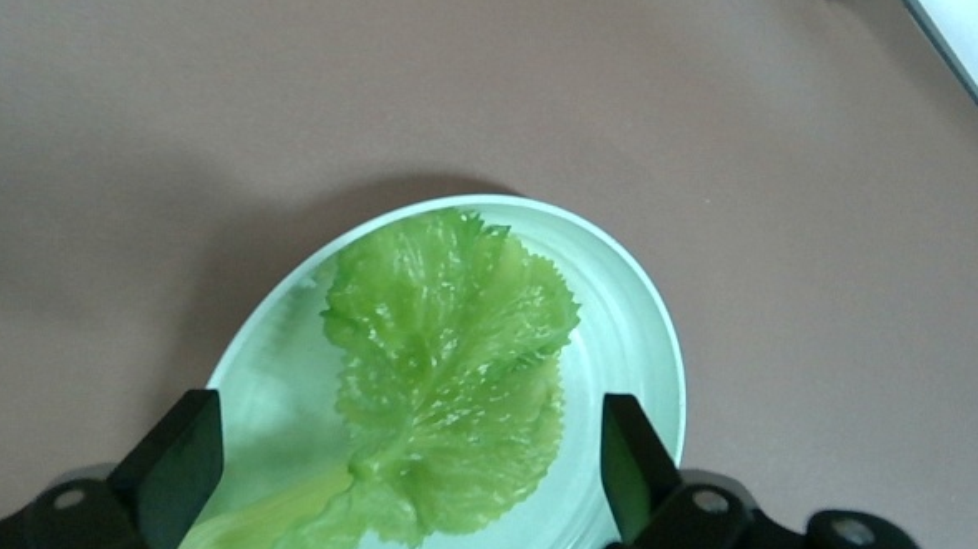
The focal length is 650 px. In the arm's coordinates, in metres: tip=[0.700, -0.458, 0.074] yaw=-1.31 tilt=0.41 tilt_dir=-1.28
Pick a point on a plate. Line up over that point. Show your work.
Plate: at (274, 374)
Spot straight below the gripper: (353, 360)
Offset right in the picture ≈ -0.025 m
Offset up in the picture ≈ -0.005 m
Picture right, in the arm's axes = (cos(yaw), sin(yaw)) = (cos(-1.31), sin(-1.31)) = (0.258, -0.966)
Picture up, in the arm's axes = (-sin(yaw), cos(yaw)) = (0.966, 0.258)
Move = offset right × picture right + offset up × picture up = -0.025 × (0.258, -0.966) + (-0.005) × (0.966, 0.258) = (-0.011, 0.023) m
Target = tip + move = (0.700, -0.458) + (-0.011, 0.023) = (0.689, -0.435) m
Distance to move = √((-0.011)² + 0.023²) = 0.025 m
Lined up before the move (within 0.02 m)? 0.025 ≥ 0.02, so no
